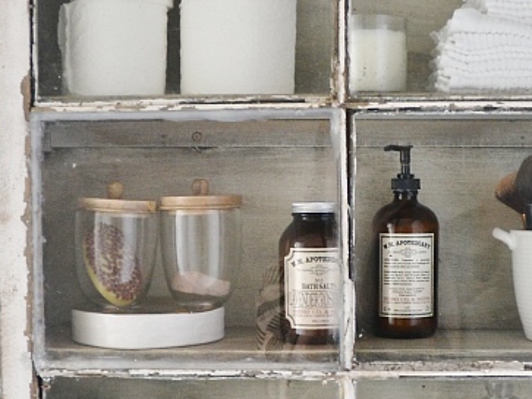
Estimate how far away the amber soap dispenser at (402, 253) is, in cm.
114.9
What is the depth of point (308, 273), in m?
1.14
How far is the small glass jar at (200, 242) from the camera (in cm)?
117.0
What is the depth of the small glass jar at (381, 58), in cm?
111.1
